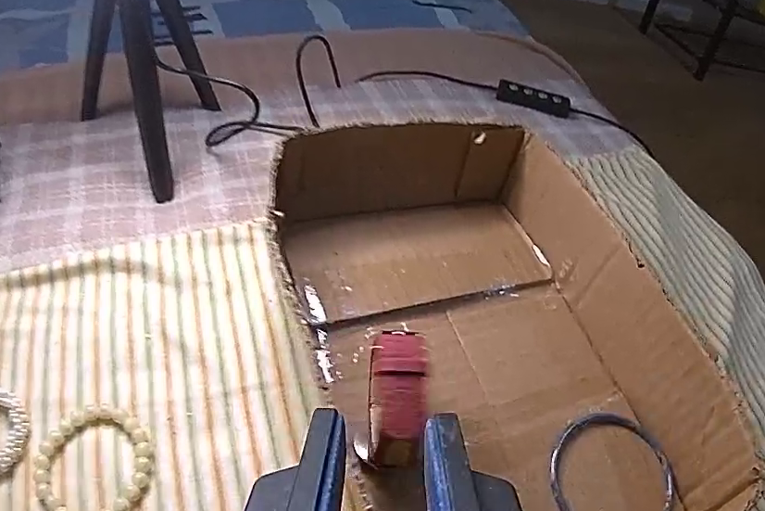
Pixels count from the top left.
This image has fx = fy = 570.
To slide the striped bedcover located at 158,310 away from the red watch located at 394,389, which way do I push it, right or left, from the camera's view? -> Left
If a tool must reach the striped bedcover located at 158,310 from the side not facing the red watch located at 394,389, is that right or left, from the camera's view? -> Left
